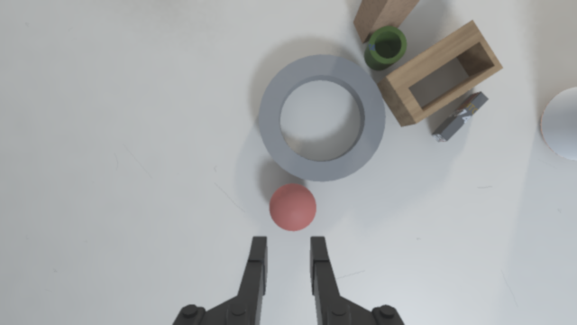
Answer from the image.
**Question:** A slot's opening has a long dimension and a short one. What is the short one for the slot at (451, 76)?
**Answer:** 23 millimeters

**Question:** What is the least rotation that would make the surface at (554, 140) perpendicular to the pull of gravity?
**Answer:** 90°

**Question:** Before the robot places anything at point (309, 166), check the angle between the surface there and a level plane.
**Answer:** 1°

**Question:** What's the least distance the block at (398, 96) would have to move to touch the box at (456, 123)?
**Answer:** 9 millimeters

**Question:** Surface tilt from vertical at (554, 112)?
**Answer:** 0°

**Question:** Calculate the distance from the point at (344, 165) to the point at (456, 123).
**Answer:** 105 millimeters

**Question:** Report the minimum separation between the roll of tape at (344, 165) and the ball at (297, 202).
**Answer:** 6 millimeters

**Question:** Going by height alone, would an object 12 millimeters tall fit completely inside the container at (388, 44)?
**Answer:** yes

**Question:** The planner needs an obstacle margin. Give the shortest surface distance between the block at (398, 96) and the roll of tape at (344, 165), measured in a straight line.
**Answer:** 5 millimeters

